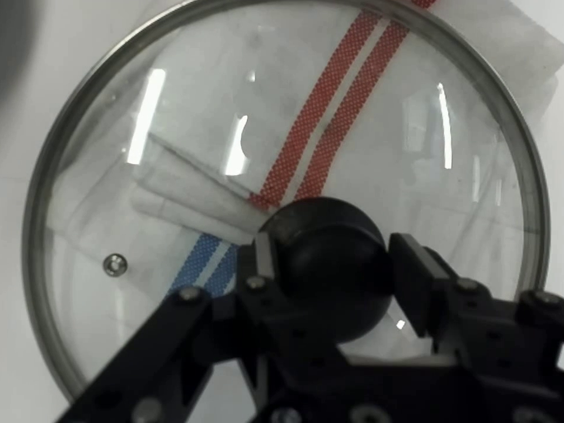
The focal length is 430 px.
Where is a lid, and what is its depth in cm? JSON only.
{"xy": [260, 104], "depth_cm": 18.1}
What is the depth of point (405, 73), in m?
0.195
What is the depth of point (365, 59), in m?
0.192
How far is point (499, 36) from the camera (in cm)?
19.4
